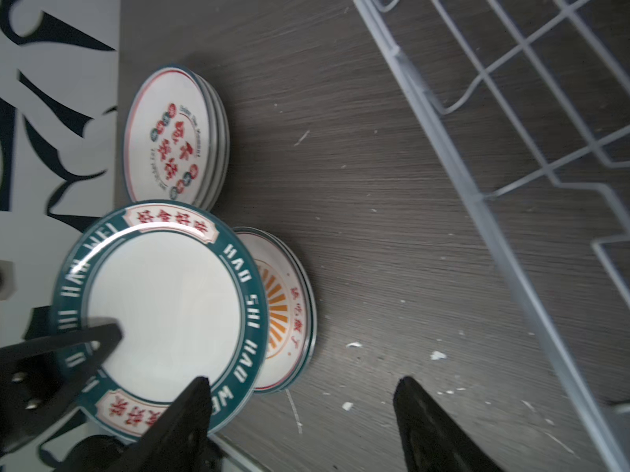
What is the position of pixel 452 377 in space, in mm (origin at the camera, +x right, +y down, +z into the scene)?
(116, 112, 227)

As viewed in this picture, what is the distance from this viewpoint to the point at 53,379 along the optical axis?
0.200 m

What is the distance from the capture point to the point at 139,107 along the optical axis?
388mm

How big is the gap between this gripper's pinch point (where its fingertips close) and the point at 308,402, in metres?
0.241

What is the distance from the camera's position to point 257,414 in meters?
0.338

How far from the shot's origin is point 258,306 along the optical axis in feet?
0.661

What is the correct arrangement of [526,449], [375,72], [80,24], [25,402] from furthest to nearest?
[80,24]
[375,72]
[526,449]
[25,402]

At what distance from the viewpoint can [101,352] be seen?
0.690 feet

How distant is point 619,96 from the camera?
177mm

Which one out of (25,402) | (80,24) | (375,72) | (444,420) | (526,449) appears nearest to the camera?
(444,420)

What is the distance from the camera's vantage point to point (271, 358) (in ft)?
0.964

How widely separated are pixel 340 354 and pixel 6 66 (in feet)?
2.207

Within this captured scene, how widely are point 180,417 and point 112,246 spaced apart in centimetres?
19.8

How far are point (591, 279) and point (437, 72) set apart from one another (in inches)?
7.25

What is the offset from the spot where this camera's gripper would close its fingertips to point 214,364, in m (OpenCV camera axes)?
(-0.079, 0.046, 0.117)

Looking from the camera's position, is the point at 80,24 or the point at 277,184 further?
the point at 80,24

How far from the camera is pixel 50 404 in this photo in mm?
187

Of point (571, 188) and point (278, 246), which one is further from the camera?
point (278, 246)

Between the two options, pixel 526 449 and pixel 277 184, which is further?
pixel 277 184

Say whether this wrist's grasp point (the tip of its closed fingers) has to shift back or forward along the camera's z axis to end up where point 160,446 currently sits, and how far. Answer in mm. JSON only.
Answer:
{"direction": "back", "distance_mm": 29}

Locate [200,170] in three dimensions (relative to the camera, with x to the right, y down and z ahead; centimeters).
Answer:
(-14.8, -7.9, 33.8)

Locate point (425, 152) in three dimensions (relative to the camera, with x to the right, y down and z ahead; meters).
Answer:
(0.097, -0.069, 0.236)

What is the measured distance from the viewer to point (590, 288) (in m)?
0.185

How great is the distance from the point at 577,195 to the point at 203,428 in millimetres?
255

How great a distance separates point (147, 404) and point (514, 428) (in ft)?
0.961

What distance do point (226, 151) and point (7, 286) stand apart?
0.234m

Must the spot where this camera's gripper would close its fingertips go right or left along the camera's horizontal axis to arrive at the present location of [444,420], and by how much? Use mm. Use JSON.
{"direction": "right", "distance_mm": 37}
